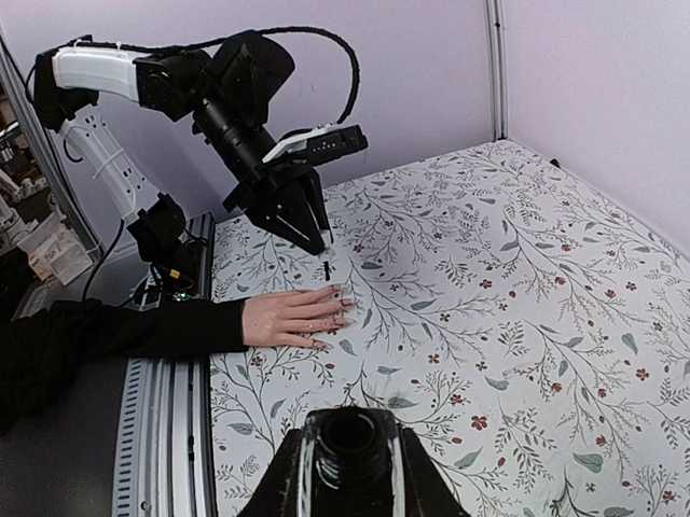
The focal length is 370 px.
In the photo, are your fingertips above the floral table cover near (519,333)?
No
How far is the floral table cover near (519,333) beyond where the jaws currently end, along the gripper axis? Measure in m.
Around 0.252 m
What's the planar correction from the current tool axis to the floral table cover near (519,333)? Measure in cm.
Right: 20.1 cm, down: 16.0 cm
